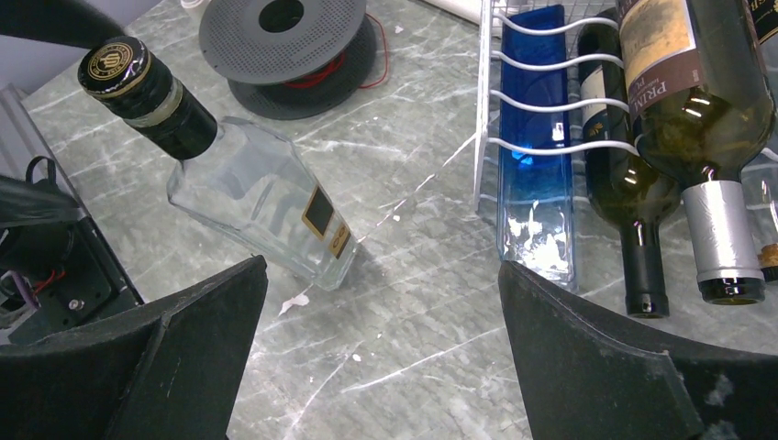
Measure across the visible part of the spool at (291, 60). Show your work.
Actual size ≈ 19.3 cm
Edges: (205, 60), (374, 60)
Size in pixels = 374 − 205 = 169 px
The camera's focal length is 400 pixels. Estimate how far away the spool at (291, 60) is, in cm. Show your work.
Distance = focal length × actual size ÷ size in pixels = 400 × 19.3 ÷ 169 = 45.7 cm
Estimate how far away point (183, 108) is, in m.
0.173
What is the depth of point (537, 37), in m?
0.355
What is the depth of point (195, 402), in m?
0.099
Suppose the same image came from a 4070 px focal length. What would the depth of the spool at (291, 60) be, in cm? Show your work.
Distance = focal length × actual size ÷ size in pixels = 4070 × 19.3 ÷ 169 = 464.8 cm
